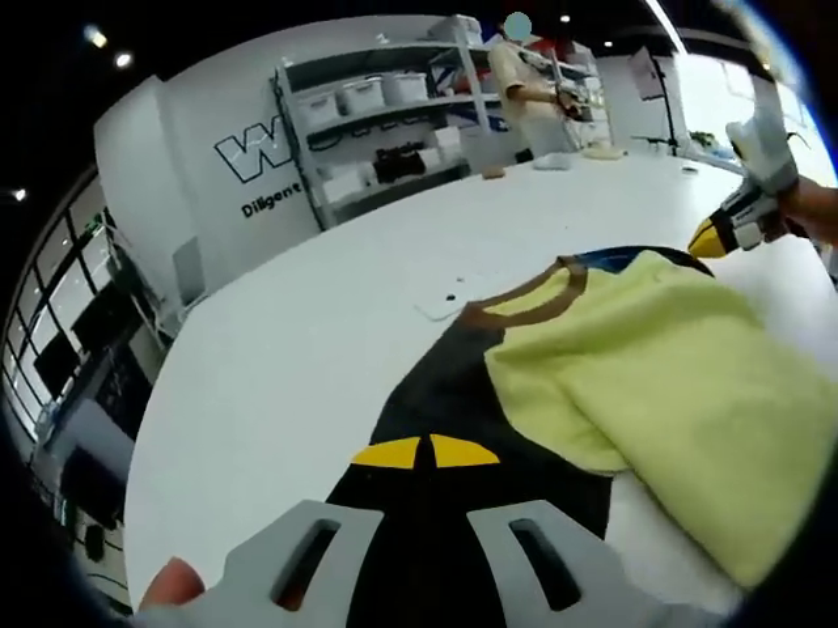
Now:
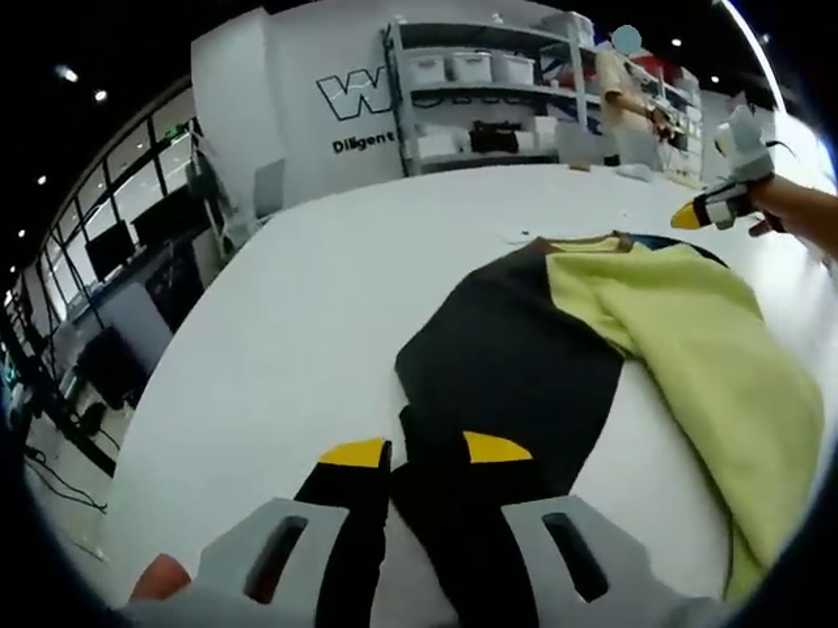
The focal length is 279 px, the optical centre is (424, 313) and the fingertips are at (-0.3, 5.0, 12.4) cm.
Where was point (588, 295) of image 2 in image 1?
[550, 390]
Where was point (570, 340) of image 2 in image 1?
[542, 473]
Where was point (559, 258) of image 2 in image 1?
[502, 353]
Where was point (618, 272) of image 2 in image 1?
[581, 339]
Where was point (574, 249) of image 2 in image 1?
[515, 310]
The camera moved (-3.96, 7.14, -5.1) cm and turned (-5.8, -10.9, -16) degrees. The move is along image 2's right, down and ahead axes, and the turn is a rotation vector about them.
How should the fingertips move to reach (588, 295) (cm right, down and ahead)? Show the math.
Same point in image 1: (550, 390)
Lens distortion: too large to triangulate
Estimated depth ≈ 19.7 cm
Right of the camera ≈ 13.2 cm
Down from the camera ≈ -1.5 cm
Offset = (right, down, depth) − fingertips = (13.2, -1.5, 19.7) − (-0.3, 5.0, 12.4) = (13.5, -6.5, 7.3) cm
Between the fingers? no
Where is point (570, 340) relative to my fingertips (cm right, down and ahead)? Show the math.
Same point in image 1: (542, 473)
Lens distortion: too large to triangulate
Estimated depth ≈ 16.4 cm
Right of the camera ≈ 9.5 cm
Down from the camera ≈ 1.8 cm
Offset = (right, down, depth) − fingertips = (9.5, 1.8, 16.4) − (-0.3, 5.0, 12.4) = (9.8, -3.2, 4.0) cm
Between the fingers? no
